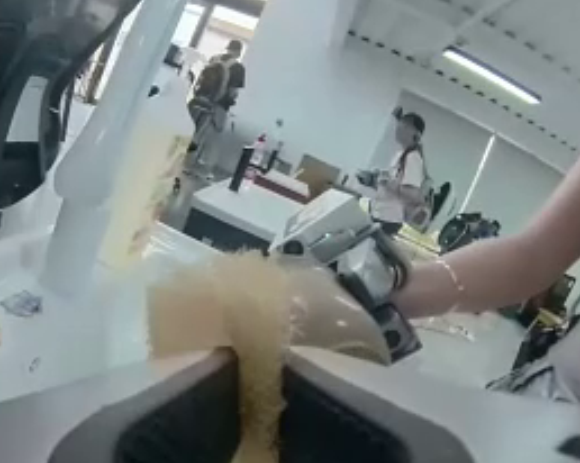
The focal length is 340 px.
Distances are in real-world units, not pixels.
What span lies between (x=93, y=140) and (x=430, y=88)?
4.878 m

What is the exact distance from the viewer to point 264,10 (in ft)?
13.310

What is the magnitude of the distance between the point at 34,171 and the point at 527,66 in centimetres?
408.8

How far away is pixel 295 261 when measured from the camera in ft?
0.922

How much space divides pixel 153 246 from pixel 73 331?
253 mm

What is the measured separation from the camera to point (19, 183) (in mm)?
652

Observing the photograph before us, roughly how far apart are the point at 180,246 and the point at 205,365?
20.37 inches

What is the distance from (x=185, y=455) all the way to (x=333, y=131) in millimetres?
4568

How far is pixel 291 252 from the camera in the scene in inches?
11.34

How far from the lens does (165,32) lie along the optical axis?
0.145 meters

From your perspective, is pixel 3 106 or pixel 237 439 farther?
pixel 3 106

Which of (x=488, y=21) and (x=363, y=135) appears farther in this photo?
(x=363, y=135)

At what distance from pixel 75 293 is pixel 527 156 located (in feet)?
17.323

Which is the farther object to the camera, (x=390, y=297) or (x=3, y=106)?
(x=3, y=106)

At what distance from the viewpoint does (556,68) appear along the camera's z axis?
2.812 metres

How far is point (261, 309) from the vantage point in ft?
0.316

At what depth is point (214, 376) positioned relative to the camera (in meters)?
0.088

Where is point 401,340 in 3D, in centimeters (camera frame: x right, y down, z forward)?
(9.0, 8.8, 26.8)

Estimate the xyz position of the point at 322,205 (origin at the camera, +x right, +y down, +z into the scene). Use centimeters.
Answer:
(3.1, -2.4, 32.0)

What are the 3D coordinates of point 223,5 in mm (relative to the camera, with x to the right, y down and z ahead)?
(-915, -3301, 4226)

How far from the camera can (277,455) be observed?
0.105 m

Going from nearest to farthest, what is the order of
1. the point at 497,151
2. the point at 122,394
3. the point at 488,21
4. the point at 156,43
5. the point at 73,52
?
the point at 122,394 → the point at 156,43 → the point at 73,52 → the point at 488,21 → the point at 497,151

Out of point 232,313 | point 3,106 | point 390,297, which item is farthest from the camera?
point 3,106
